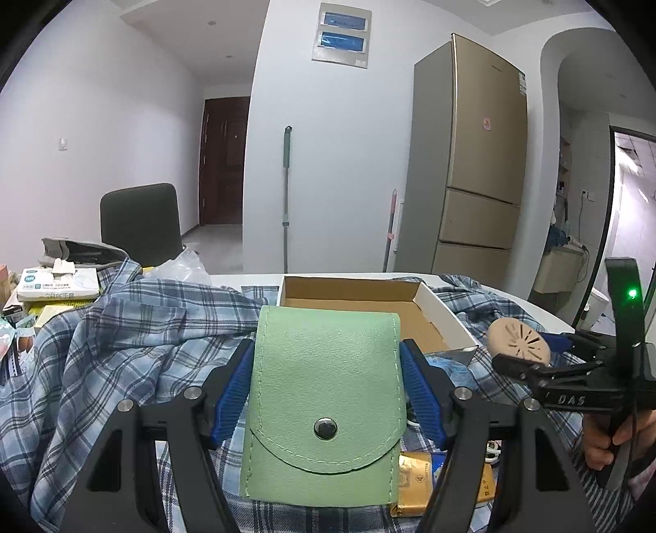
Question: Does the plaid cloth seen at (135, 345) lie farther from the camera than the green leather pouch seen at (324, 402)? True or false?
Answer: True

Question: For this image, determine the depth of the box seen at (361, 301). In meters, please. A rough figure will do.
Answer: Estimated at 0.42 m.

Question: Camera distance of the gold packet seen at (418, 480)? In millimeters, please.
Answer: Depth: 130 mm.

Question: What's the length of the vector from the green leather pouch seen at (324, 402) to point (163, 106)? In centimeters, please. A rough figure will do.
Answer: It's about 324 cm.

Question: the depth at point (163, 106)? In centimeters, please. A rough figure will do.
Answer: 188 cm or so.

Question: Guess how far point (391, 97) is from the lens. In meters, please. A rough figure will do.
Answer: About 1.19 m from the camera.

